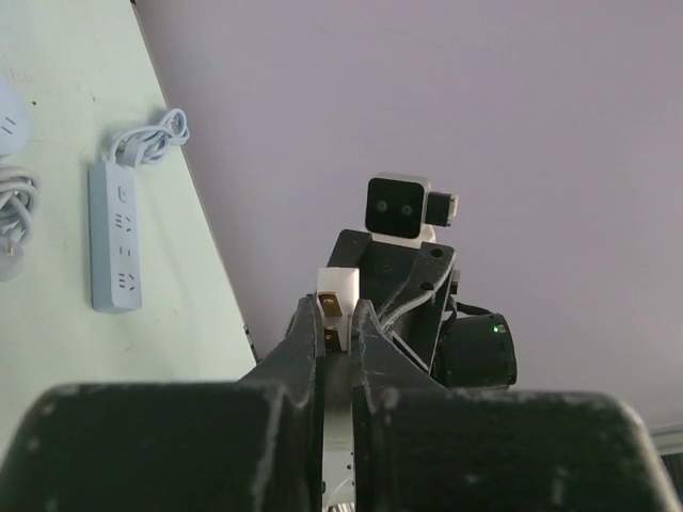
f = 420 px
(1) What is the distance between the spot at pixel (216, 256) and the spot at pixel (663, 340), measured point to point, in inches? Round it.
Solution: 32
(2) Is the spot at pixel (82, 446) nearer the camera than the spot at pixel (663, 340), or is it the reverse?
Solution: spot at pixel (82, 446)
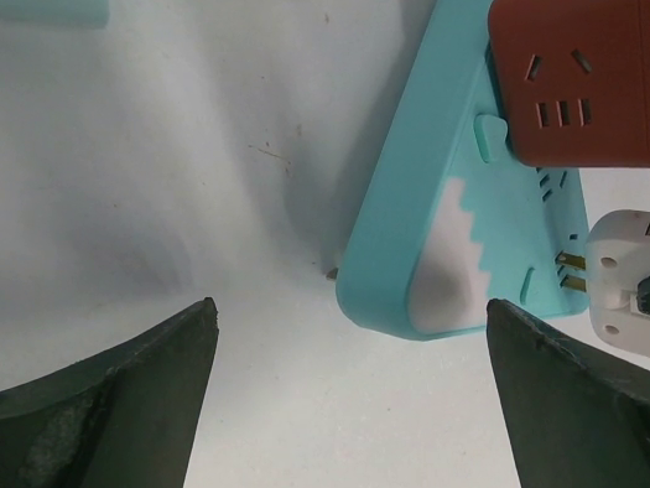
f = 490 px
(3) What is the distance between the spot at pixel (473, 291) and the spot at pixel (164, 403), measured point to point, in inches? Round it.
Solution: 4
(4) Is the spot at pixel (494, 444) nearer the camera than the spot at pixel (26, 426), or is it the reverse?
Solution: spot at pixel (26, 426)
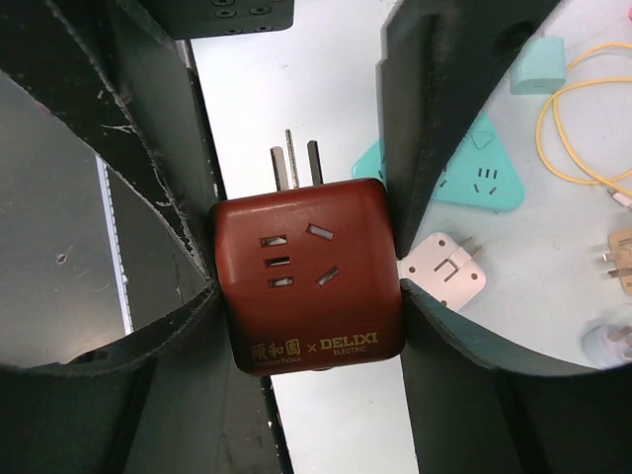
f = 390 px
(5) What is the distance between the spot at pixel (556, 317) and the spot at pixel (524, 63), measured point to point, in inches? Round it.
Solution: 9
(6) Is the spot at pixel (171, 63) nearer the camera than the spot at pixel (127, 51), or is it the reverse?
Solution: spot at pixel (127, 51)
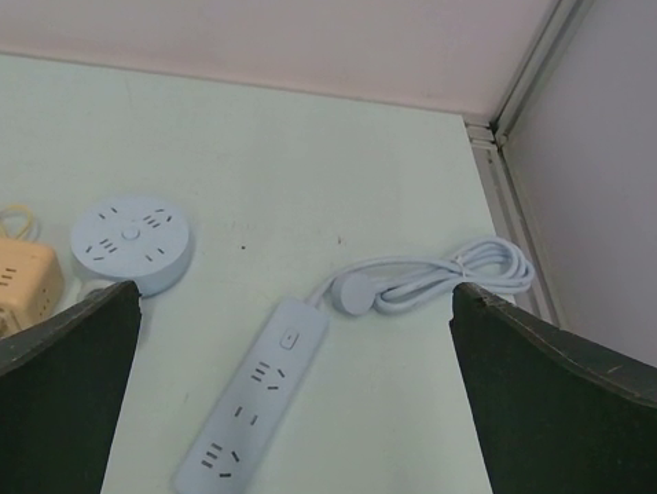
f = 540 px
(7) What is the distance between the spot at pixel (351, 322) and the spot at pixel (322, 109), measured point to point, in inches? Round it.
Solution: 12
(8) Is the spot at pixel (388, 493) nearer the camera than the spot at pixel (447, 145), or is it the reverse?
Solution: spot at pixel (388, 493)
